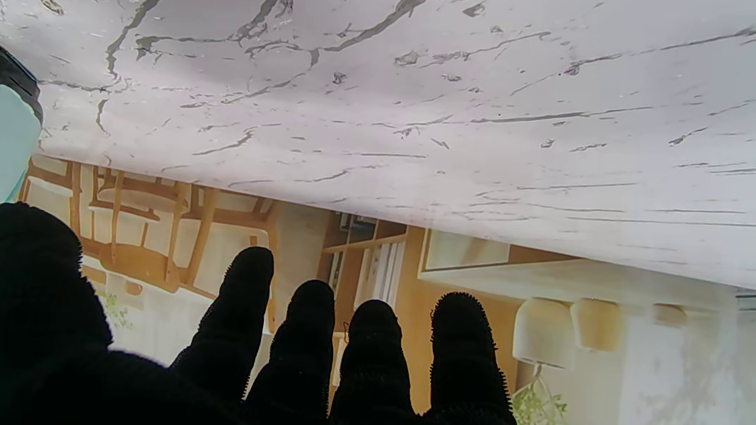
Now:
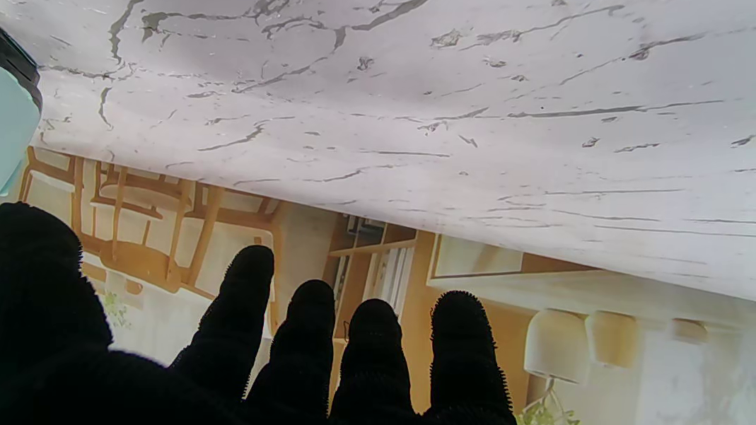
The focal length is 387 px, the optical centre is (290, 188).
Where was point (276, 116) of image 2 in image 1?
[264, 123]
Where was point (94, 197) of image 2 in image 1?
[92, 201]
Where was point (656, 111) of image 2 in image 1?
[597, 116]
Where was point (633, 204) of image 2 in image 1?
[597, 197]
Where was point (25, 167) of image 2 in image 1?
[25, 174]
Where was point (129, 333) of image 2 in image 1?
[129, 333]
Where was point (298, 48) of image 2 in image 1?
[279, 66]
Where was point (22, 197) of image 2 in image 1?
[21, 199]
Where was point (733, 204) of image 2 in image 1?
[685, 195]
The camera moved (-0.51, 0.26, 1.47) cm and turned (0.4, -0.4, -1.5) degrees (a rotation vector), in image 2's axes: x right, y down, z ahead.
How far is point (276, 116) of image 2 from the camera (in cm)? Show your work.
Match in image 1: (264, 123)
Lens distortion: small
Corrected for the turn = (264, 123) rotated by (-0.4, 0.4, 1.5) degrees = (268, 125)
Disparity in y = 125 - 116 = 9 px, too small to triangulate
Estimated depth ≈ 21.1 cm
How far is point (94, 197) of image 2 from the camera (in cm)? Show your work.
Match in image 1: (92, 201)
Lens distortion: small
Corrected for the turn = (92, 201) rotated by (-0.4, 0.4, 1.5) degrees = (95, 199)
Disparity in y = 199 - 197 = 2 px, too small to triangulate
Estimated depth ≈ 69.1 cm
